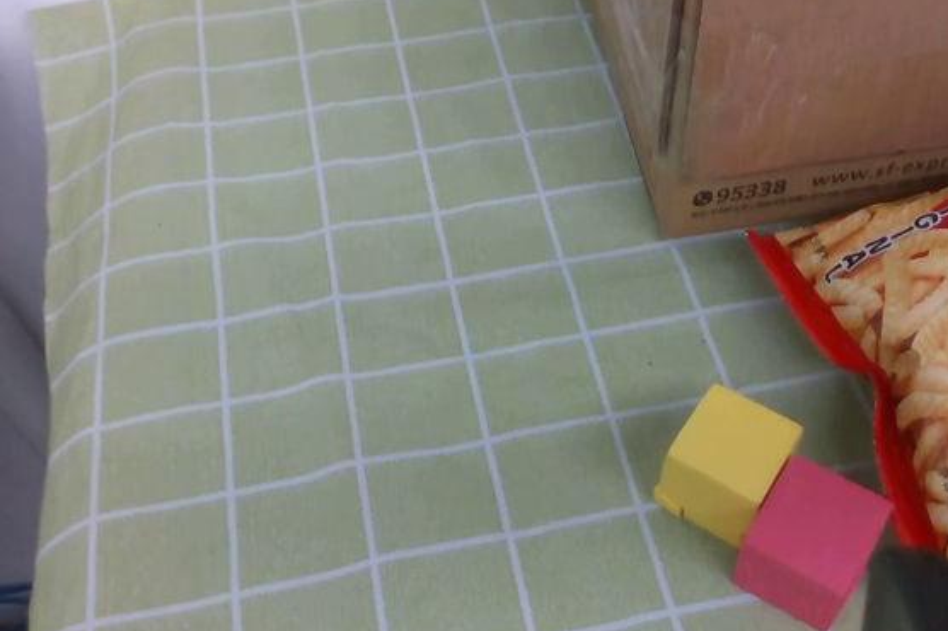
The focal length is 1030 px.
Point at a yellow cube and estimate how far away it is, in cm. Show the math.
Location: (734, 447)
Opposite edges: (690, 520), (759, 404)
Apparent size = sqrt((759 - 690)^2 + (520 - 404)^2) = 135 px
Real size ≈ 4.8 cm
Distance = focal length * real size / apparent size = 1030 * 4.8 / 135 = 36.6 cm
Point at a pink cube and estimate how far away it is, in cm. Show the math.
Location: (812, 538)
Opposite edges: (777, 605), (845, 479)
Apparent size = sqrt((845 - 777)^2 + (605 - 479)^2) = 143 px
Real size ≈ 4.8 cm
Distance = focal length * real size / apparent size = 1030 * 4.8 / 143 = 34.6 cm
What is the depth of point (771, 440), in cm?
34.6
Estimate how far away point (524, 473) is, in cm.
38.1
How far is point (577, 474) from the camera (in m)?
0.380
